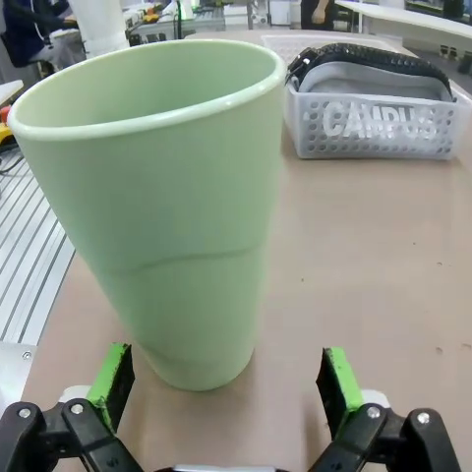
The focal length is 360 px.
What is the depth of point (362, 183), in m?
0.312
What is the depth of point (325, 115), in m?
0.306
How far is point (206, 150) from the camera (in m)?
0.080
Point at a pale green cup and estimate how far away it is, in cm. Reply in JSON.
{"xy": [155, 197], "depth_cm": 8.5}
